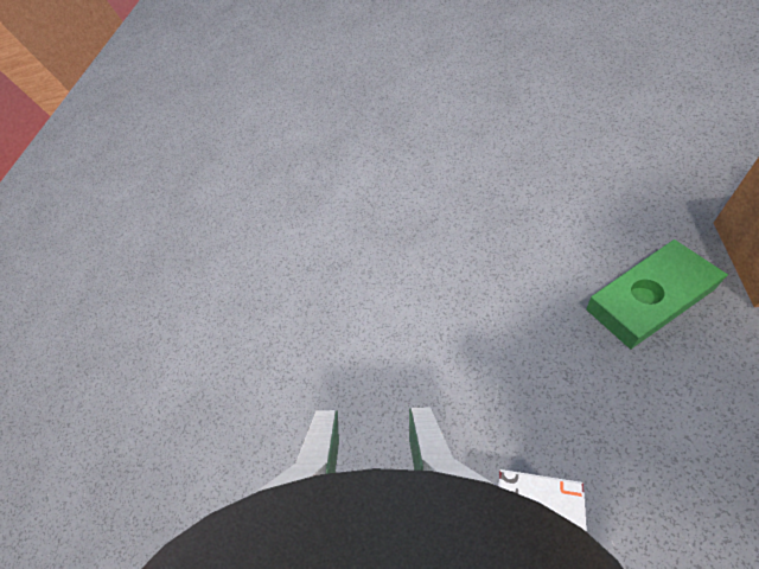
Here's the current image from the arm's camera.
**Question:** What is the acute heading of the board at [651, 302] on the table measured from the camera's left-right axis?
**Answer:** about 30 degrees

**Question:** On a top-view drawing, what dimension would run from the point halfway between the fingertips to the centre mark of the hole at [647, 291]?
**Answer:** about 15.8 cm

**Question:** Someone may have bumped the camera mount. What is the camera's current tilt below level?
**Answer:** about 55 degrees

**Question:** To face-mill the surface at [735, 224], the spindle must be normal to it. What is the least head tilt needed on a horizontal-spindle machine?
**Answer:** about 0 degrees

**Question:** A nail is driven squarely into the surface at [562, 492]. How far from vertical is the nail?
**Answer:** about 0 degrees

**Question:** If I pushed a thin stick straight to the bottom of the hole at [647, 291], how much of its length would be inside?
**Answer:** about 1.0 cm

